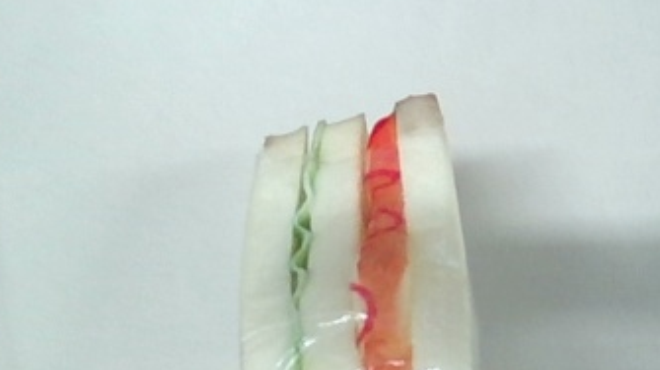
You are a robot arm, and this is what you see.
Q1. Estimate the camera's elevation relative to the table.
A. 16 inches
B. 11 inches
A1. B

